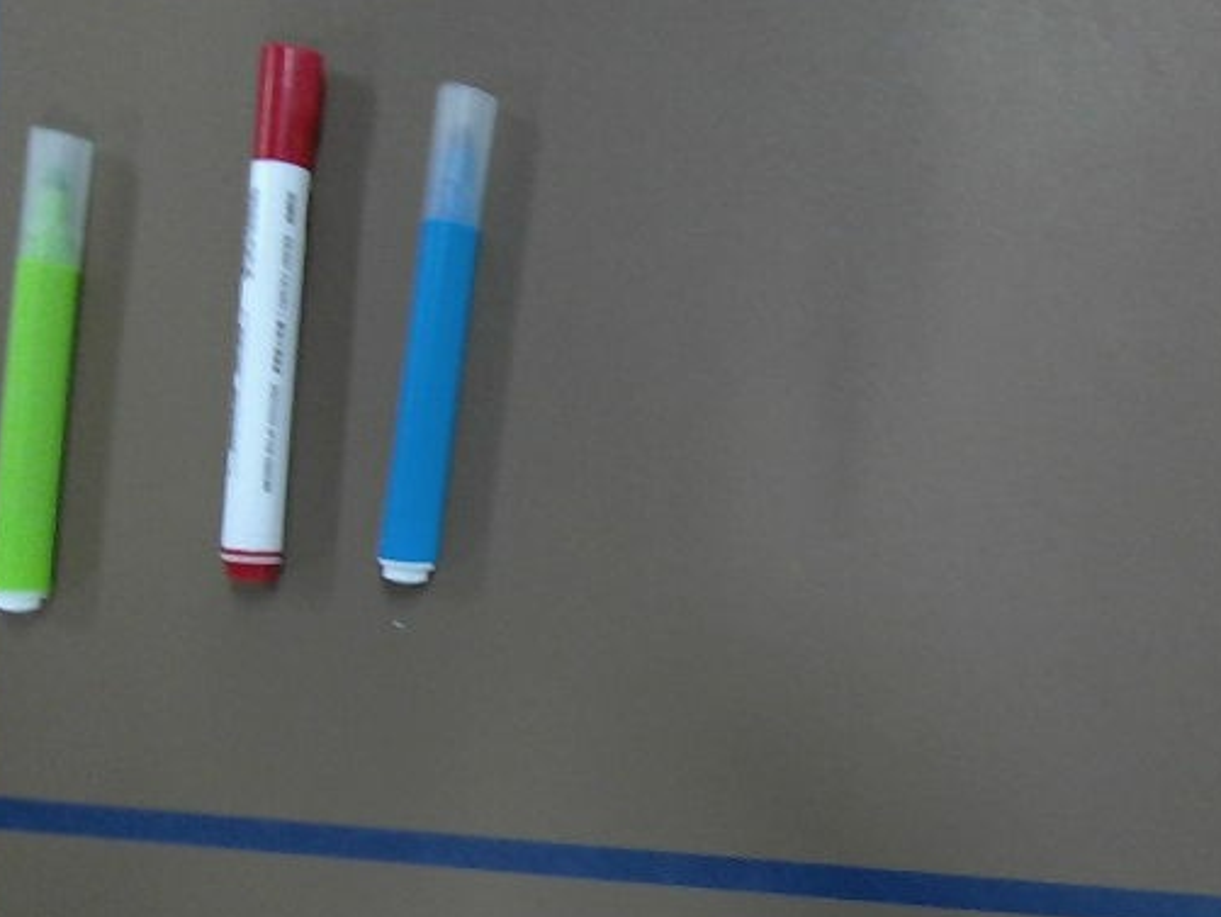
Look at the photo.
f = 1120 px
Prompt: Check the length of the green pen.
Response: It comes to about 136 millimetres.

